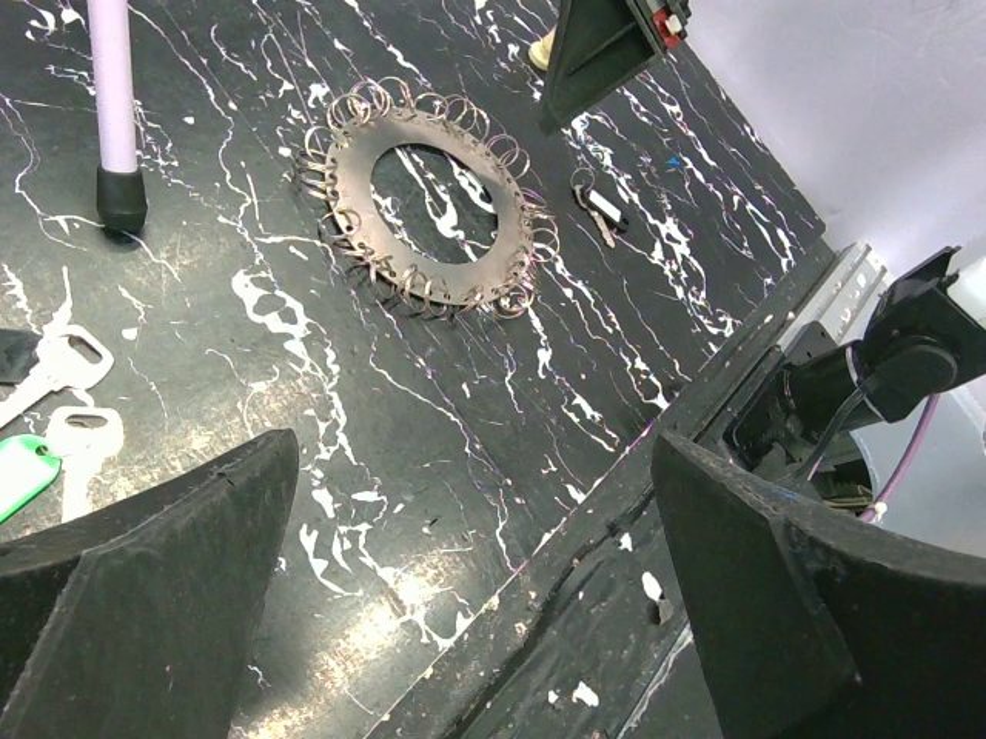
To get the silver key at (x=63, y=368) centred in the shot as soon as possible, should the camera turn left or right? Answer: Left.
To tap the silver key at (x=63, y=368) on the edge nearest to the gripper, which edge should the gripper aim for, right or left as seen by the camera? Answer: Right.
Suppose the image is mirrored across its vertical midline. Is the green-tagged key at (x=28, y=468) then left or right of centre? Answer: Right.
